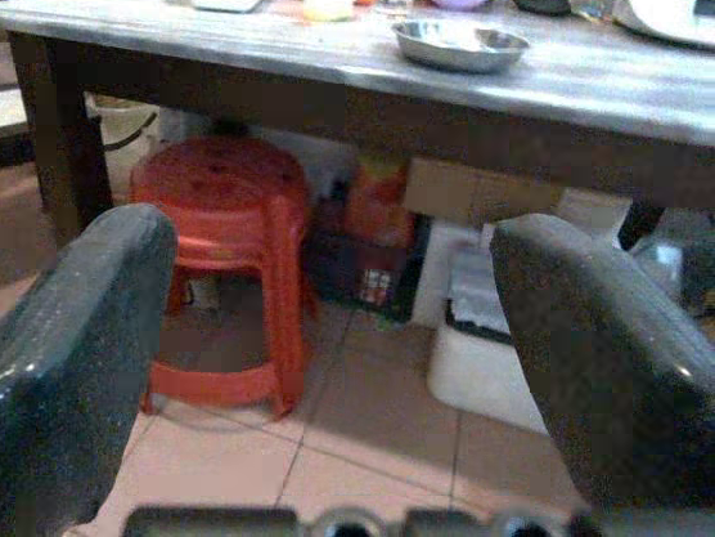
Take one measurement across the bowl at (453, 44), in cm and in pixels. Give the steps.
True span ≈ 13.1 cm
Opposite edges: (397, 38), (524, 52)
Span in pixels = √((524 − 397)² + (52 − 38)²) = 128 px
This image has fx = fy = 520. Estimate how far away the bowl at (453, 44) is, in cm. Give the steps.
Distance from the camera = focal length × true span / span in pixels = 520 × 13.1 / 128 = 53.2 cm
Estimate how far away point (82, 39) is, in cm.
63.0
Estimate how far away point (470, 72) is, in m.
0.546
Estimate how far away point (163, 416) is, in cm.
98.1
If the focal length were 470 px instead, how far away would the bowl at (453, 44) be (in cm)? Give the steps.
Distance from the camera = focal length × true span / span in pixels = 470 × 13.1 / 128 = 48.1 cm
